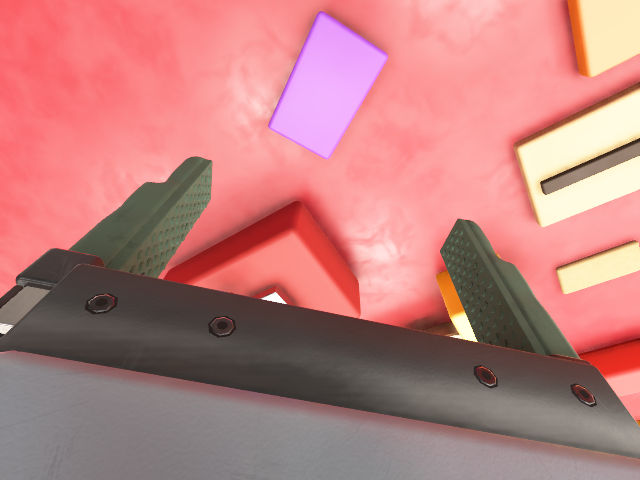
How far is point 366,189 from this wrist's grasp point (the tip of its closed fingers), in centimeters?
23.2

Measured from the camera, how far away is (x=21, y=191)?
15.68 inches

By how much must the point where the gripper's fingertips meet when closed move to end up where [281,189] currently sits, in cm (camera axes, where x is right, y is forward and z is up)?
(-5.1, 22.8, 4.4)

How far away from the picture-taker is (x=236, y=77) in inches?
12.42

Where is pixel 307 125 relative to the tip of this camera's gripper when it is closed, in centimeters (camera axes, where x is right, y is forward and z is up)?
(-1.9, 17.1, 9.7)

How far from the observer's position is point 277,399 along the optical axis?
50mm

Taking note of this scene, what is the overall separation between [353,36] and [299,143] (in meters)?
0.104

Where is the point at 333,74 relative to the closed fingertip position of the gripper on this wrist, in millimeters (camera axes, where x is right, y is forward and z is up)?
(6, 145, 134)

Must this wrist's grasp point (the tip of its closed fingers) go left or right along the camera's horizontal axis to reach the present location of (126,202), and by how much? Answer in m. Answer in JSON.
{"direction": "left", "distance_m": 0.067}

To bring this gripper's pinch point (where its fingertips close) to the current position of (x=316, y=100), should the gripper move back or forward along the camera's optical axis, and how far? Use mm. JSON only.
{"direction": "forward", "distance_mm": 158}

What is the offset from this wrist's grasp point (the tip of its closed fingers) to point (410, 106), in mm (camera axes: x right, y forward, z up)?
(82, 171, 116)

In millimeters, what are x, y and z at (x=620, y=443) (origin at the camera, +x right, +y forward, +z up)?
(53, 58, -36)

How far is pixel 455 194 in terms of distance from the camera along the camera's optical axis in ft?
1.226

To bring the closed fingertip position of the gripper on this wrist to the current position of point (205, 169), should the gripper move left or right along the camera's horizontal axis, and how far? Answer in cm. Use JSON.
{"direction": "left", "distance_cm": 5.3}

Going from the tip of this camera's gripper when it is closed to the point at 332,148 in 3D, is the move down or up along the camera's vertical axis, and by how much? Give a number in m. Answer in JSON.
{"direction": "up", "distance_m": 0.078}

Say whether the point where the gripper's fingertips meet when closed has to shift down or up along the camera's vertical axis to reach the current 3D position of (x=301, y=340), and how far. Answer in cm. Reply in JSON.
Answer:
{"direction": "down", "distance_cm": 3.3}

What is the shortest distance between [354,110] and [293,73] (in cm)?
6.5

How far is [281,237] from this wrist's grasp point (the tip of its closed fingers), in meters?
0.189

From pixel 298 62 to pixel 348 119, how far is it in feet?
0.220

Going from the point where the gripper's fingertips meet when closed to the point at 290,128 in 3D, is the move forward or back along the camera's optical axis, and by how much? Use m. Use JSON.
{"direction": "forward", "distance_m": 0.174}
